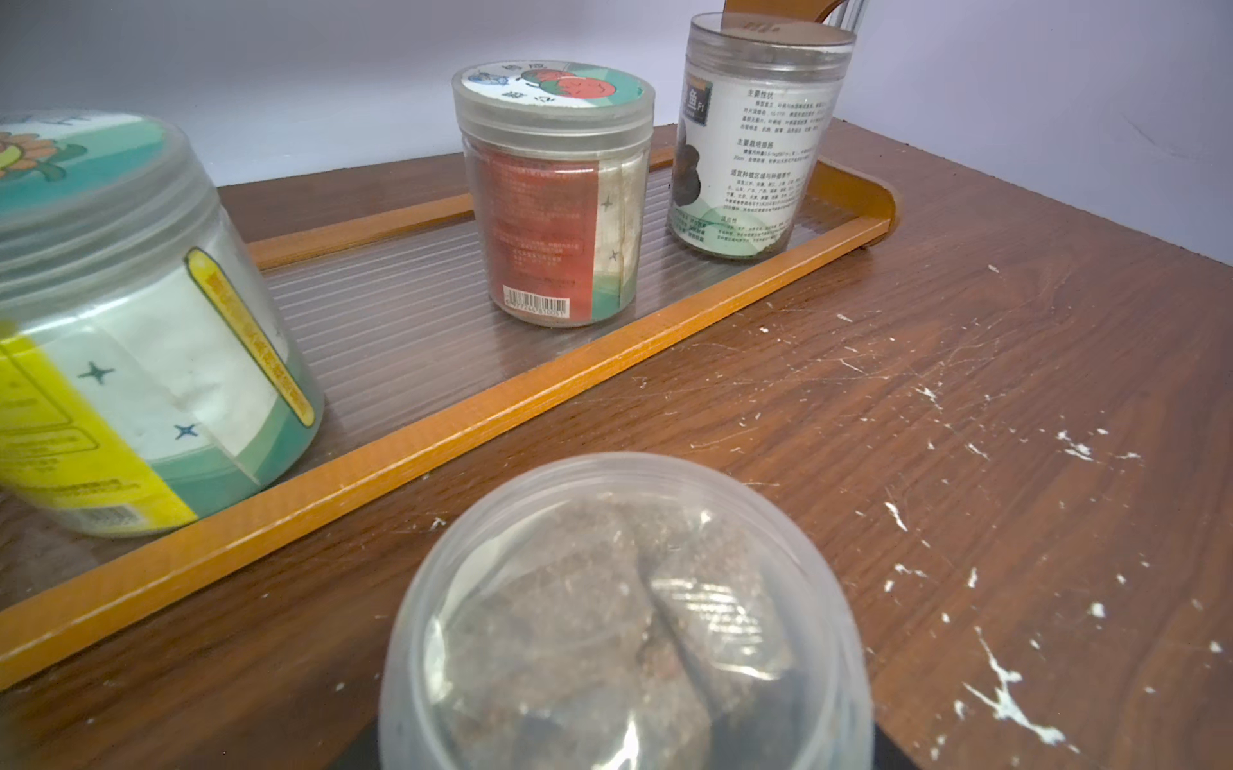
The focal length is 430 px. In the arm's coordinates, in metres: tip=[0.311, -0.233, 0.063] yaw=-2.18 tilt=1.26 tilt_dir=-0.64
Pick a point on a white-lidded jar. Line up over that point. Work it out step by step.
White-lidded jar: at (764, 65)
Going straight down, the gripper lands at: (607, 717)
Error right in the image ~ 0.067 m
Error up in the image ~ 0.226 m
Image right, in the arm's axes = (cos(yaw), sin(yaw)) = (cos(-2.18), sin(-2.18)) = (-0.572, -0.820)
Image up, in the arm's axes = (-sin(yaw), cos(yaw)) = (0.820, -0.572)
Move = error right * image right + error up * image up = 0.067 * (-0.572, -0.820) + 0.226 * (0.820, -0.572) = (0.147, -0.184) m
Goal = tip + move = (0.311, -0.233) + (0.147, -0.184) = (0.458, -0.417) m
Length of the move = sqrt(0.147**2 + (-0.184)**2) = 0.236 m
Lined up before the move (within 0.02 m)? 0.236 >= 0.02, so no
